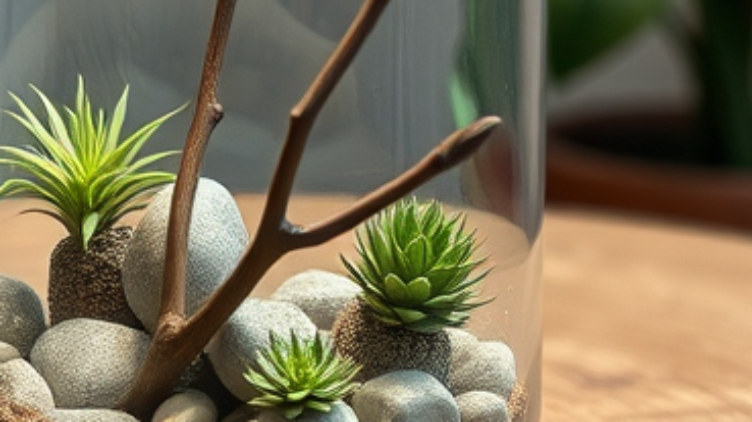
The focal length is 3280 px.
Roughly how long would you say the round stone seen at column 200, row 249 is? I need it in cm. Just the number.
3.5
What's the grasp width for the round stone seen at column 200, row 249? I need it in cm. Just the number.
2.5
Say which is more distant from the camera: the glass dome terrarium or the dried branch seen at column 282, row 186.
glass dome terrarium
